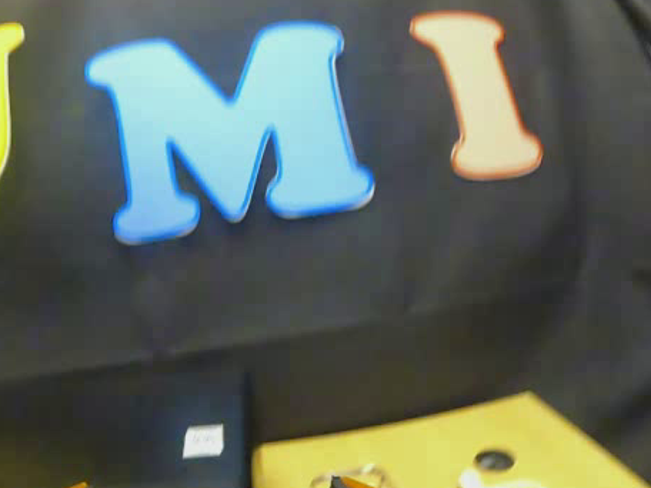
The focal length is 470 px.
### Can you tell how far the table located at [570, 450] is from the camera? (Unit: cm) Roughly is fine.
49 cm.

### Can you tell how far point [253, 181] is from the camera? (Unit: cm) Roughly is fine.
56 cm.

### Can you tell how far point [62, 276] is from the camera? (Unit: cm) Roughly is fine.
50 cm.

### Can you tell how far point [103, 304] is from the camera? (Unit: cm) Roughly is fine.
51 cm.

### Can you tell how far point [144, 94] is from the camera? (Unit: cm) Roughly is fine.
52 cm.

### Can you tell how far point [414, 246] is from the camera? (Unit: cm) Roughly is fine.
61 cm.

